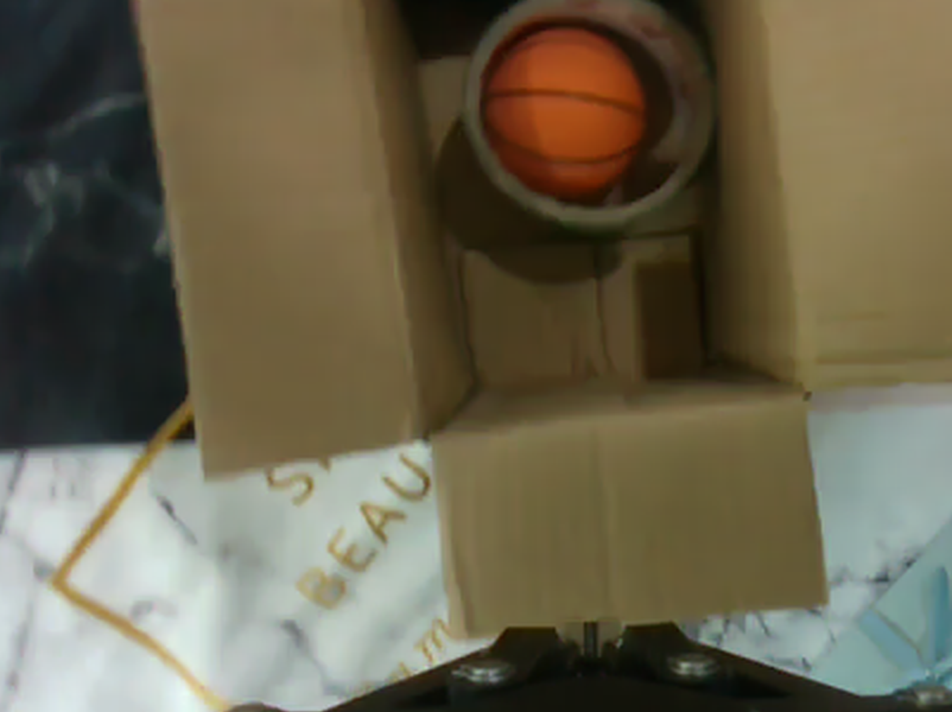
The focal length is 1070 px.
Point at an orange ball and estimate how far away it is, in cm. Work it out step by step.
Location: (563, 96)
Opposite edges: (563, 29), (563, 198)
Size in pixels = 198 - 29 = 169 px
Real size: about 5.8 cm
Depth = focal length * real size / size in pixels = 1070 * 5.8 / 169 = 36.7 cm
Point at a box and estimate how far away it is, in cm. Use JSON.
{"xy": [627, 485], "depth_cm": 29.1}
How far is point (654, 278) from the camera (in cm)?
42.5
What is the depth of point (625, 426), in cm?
29.2
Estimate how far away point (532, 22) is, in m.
0.373
